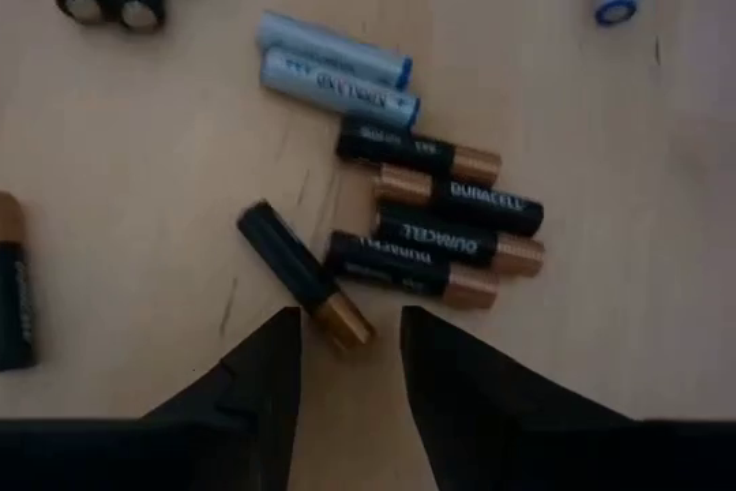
Before I go further, how long is the pale silvery-blue battery at column 296, row 75 in mm? Format: JSON
Answer:
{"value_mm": 42}
Depth of the pale silvery-blue battery at column 296, row 75 from the viewer in mm? Format: JSON
Answer:
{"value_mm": 115}
